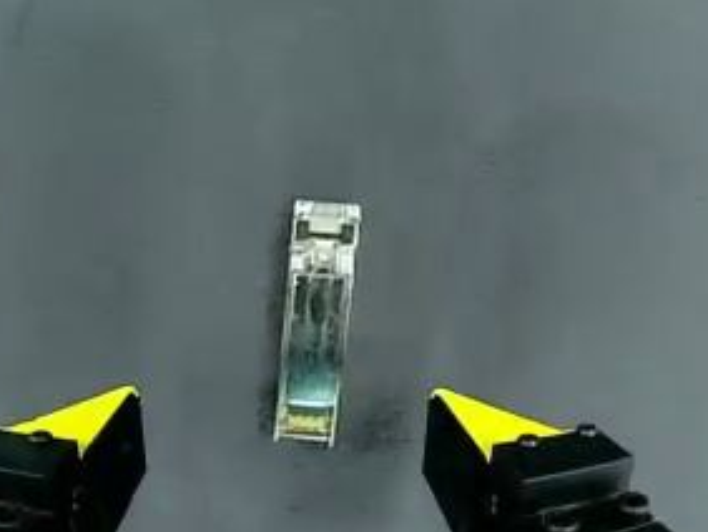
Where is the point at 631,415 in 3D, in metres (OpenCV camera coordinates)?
(0.081, 0.045, 0.134)

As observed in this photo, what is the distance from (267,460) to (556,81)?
122 millimetres

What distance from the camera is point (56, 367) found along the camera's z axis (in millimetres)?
122

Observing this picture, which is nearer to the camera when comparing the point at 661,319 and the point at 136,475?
the point at 136,475

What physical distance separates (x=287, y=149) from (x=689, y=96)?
0.391 feet

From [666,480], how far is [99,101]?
0.200 m

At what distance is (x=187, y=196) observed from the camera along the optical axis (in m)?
0.121

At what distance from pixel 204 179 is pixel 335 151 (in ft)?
0.105

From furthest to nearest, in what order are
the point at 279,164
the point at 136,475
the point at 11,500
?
the point at 279,164, the point at 136,475, the point at 11,500

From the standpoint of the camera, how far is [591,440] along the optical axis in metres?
0.080

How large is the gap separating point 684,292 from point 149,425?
5.97 inches

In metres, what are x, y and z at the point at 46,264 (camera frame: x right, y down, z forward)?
(-0.079, 0.001, 0.120)

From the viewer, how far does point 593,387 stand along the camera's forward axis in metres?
0.133

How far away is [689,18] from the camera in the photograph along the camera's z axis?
12.8 centimetres

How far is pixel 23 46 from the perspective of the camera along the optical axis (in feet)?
0.375

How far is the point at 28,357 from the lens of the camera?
121mm

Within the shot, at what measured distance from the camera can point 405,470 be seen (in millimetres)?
130

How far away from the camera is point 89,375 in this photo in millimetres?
123

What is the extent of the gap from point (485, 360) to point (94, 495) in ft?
0.309

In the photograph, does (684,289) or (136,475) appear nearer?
(136,475)

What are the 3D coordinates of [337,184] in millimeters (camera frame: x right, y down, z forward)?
(-4, -19, 124)

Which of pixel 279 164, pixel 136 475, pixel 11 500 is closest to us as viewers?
pixel 11 500

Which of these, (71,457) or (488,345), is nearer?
(71,457)
